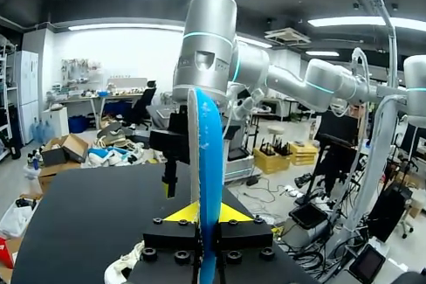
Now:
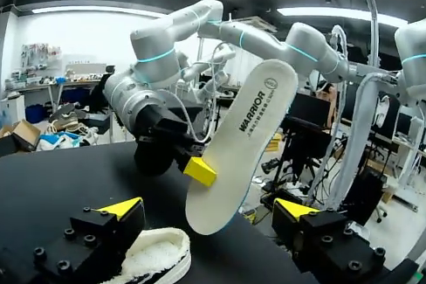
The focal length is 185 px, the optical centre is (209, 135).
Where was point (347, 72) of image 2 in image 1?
[367, 94]
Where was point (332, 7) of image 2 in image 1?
[359, 15]
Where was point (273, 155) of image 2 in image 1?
[308, 169]
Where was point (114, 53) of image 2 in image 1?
[154, 67]
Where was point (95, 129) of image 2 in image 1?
[141, 145]
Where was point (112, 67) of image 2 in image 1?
[153, 82]
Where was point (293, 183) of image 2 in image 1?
[322, 198]
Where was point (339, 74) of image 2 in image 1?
[359, 98]
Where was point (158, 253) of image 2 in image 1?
hidden
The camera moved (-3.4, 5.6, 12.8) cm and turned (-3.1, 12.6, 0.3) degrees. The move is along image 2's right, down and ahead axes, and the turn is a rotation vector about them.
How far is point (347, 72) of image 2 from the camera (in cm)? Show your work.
Match in image 1: (367, 94)
Lens distortion: too large to triangulate
Depth by eye ≈ 65.1 cm
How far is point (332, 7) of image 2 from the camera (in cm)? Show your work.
Match in image 1: (359, 15)
Lens distortion: too large to triangulate
Depth by eye ≈ 196.9 cm
